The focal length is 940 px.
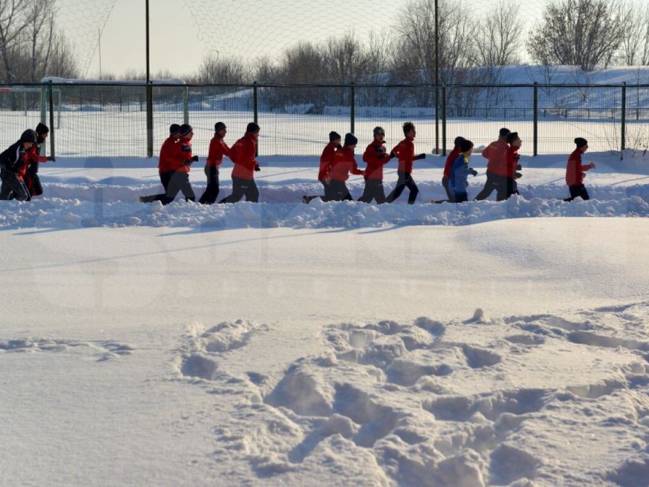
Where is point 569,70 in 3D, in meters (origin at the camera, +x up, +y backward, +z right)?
(12.44, -67.20, 17.60)

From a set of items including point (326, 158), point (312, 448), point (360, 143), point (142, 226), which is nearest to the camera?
point (312, 448)

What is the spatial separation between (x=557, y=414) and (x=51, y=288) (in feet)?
15.1

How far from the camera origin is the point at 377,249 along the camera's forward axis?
32.0ft

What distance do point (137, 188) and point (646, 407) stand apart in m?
12.7

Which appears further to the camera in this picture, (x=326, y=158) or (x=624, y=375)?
(x=326, y=158)

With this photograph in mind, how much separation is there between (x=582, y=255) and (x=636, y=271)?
2.78 ft

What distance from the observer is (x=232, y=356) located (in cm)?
534

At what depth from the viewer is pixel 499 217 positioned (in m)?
12.3

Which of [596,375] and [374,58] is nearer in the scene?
[596,375]

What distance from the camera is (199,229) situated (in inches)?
447

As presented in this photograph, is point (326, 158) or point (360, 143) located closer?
point (326, 158)

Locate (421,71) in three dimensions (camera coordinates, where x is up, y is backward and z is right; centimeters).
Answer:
(821, -4472, 463)

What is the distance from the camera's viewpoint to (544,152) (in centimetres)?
2632

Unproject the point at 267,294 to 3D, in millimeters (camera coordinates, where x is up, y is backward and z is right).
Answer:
(-404, -7413, -451)

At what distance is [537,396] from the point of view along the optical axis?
4696 mm

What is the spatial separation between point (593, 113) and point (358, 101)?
1422 cm

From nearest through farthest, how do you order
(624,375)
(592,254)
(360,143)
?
(624,375), (592,254), (360,143)

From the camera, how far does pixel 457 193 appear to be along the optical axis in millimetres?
13605

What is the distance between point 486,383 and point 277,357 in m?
1.19

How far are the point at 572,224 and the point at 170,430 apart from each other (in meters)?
7.93

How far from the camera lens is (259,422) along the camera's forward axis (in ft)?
14.1

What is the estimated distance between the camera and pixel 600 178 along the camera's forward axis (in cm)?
1803
